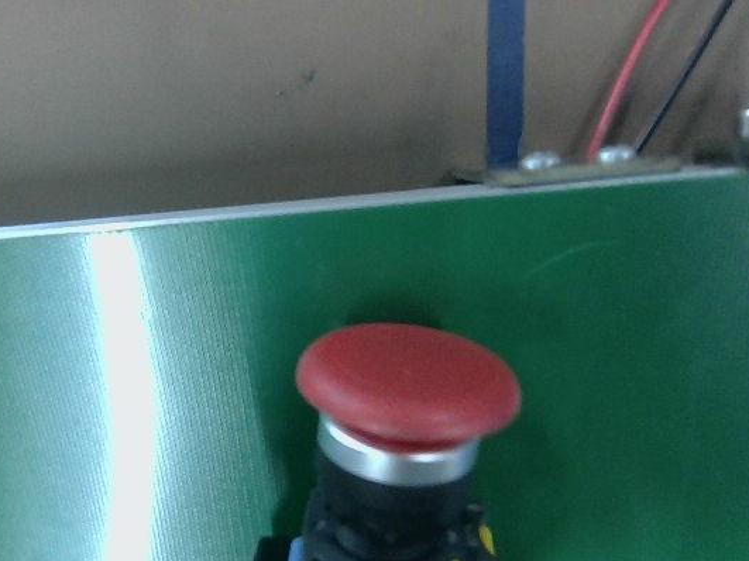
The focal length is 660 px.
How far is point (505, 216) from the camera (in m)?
0.141
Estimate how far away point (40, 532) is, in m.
0.168
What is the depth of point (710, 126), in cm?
19.9
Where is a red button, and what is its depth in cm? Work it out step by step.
Position in the image: (408, 386)
Endpoints: (298, 387), (518, 387)
Span in the image = 518 - 298 = 220 px
True span: about 4.5 cm
Distance = focal length * true span / span in the image = 660 * 4.5 / 220 = 13.5 cm
